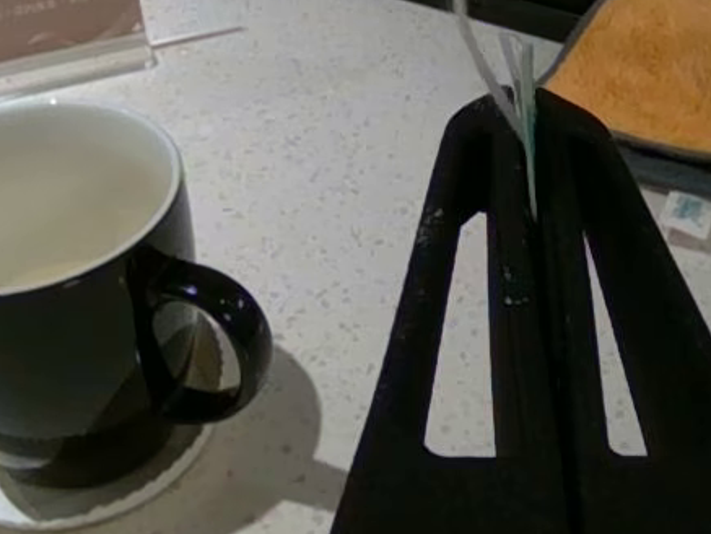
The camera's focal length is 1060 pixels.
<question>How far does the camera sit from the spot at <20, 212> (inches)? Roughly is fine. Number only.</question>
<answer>13</answer>
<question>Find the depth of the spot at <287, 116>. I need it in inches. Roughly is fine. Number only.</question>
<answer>19</answer>
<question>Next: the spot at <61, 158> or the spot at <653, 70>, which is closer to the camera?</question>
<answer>spot at <61, 158></answer>
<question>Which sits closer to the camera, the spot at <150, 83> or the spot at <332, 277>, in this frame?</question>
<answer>spot at <332, 277></answer>
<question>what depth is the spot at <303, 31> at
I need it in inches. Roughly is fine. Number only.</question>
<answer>22</answer>
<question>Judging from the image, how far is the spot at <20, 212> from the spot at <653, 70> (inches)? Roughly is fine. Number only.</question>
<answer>11</answer>
